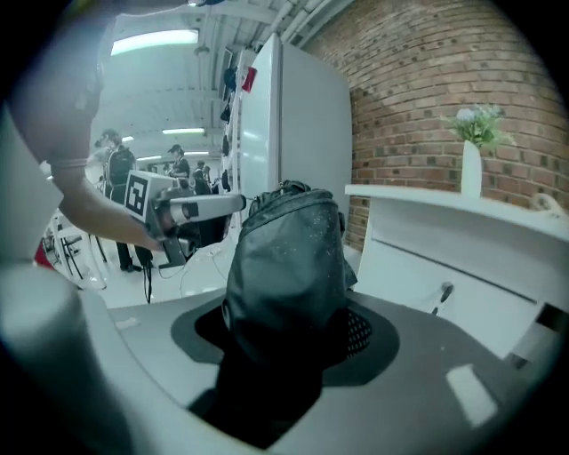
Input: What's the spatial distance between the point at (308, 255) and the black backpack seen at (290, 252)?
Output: Estimated: 1.1 centimetres.
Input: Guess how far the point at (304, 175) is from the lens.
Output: Close to 56.6 centimetres.
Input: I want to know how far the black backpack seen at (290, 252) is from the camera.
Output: 7.9 centimetres, roughly.
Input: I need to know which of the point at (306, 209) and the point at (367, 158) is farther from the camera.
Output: The point at (367, 158) lies farther out.
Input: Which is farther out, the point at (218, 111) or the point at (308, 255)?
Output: The farther one is the point at (218, 111).
